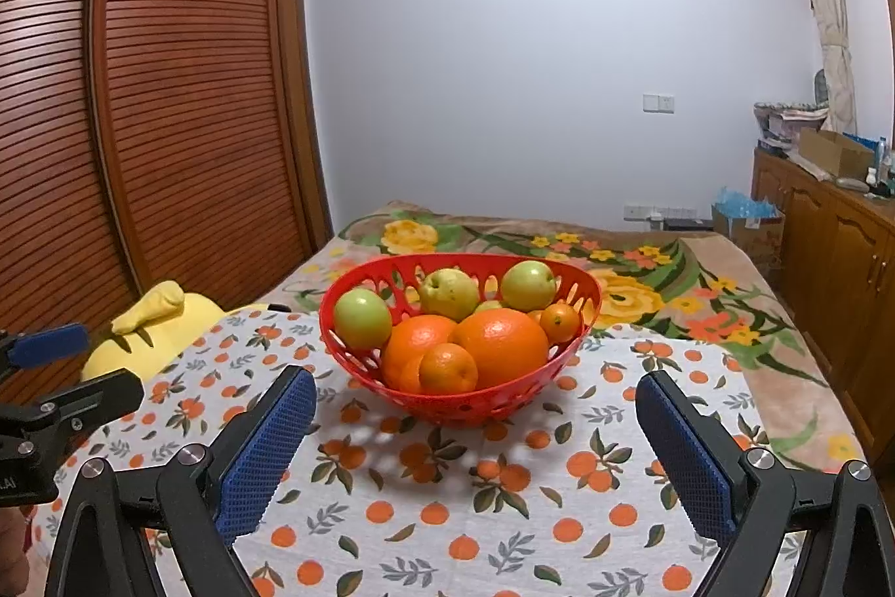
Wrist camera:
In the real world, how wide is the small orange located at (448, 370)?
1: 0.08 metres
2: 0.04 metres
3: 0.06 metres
2

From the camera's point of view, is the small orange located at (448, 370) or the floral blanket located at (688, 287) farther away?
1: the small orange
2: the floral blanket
2

